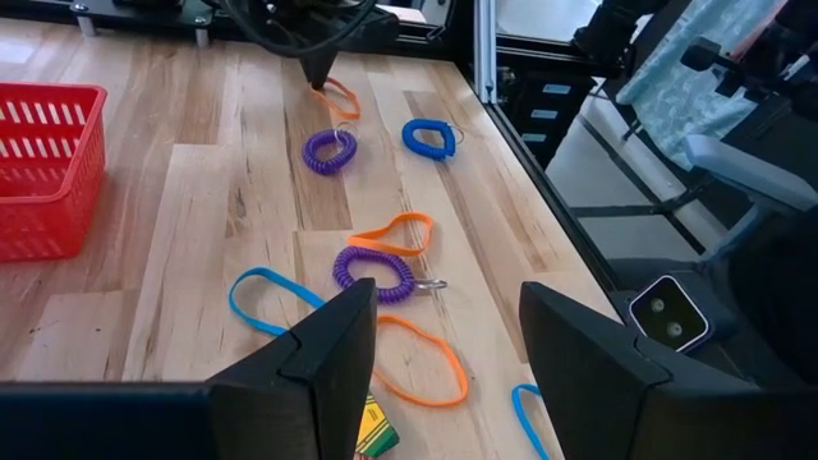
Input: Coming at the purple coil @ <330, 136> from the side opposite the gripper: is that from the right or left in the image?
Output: left
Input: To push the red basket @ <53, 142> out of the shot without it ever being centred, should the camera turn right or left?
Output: right
